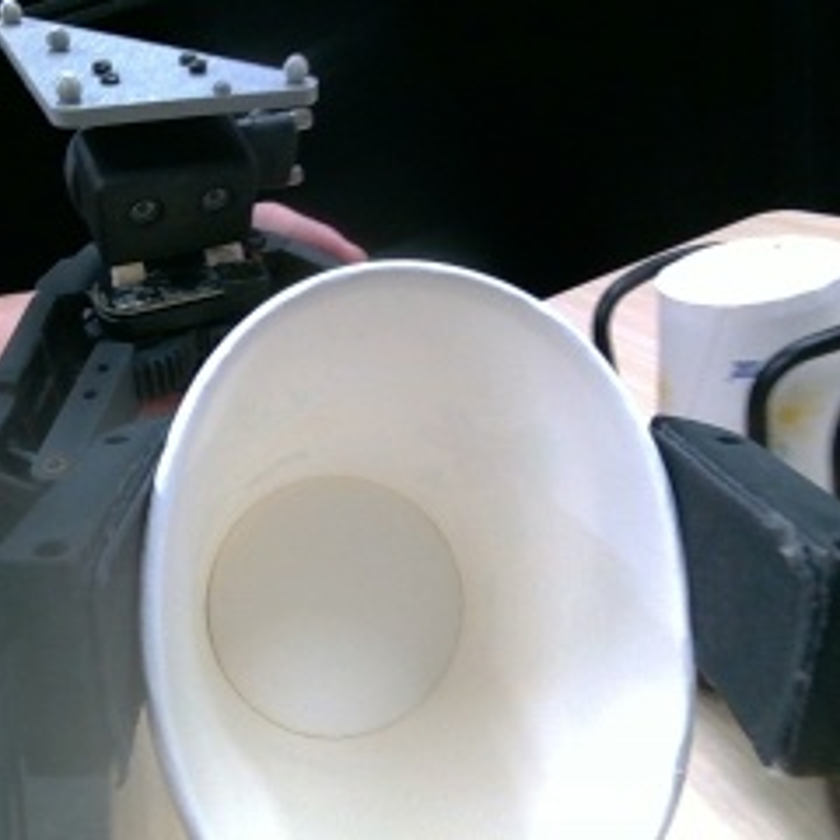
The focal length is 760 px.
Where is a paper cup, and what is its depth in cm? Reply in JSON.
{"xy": [418, 673], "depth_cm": 12.8}
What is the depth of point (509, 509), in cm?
10.7
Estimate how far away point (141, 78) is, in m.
0.19
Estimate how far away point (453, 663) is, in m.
0.13
